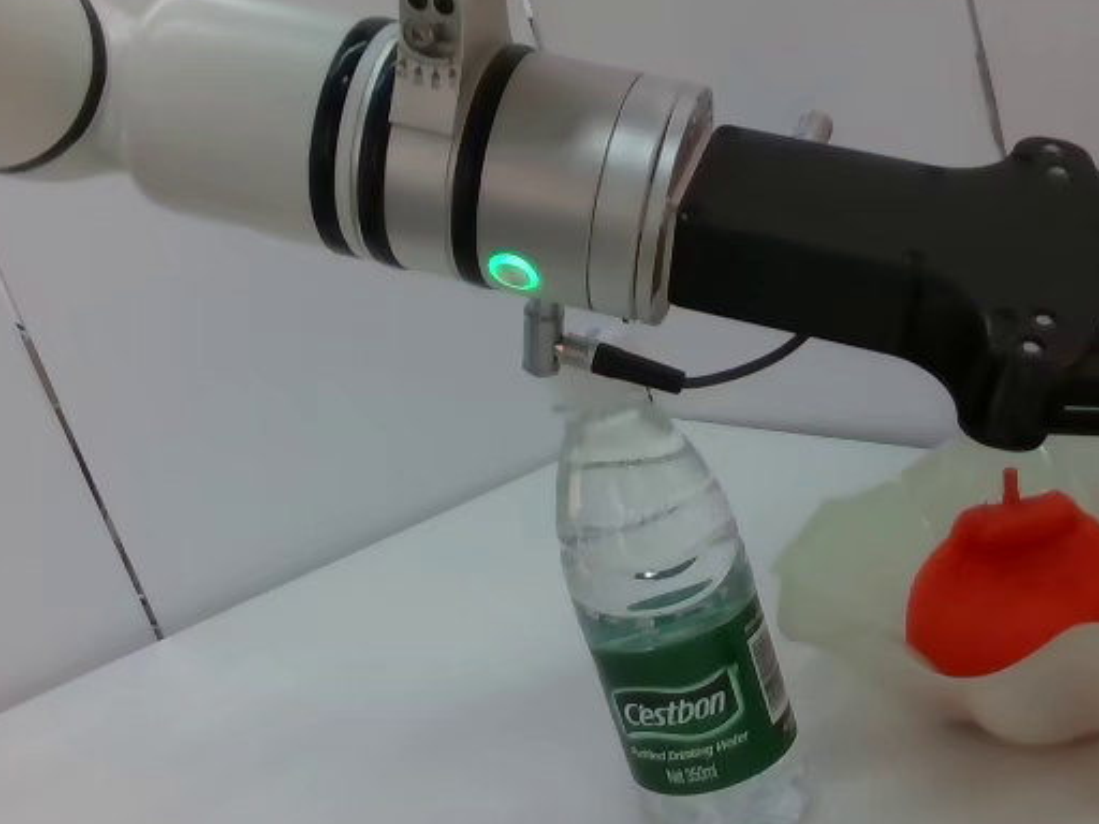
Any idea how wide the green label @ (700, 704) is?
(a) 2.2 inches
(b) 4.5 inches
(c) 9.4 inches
a
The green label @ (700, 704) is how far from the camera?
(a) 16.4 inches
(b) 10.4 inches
a
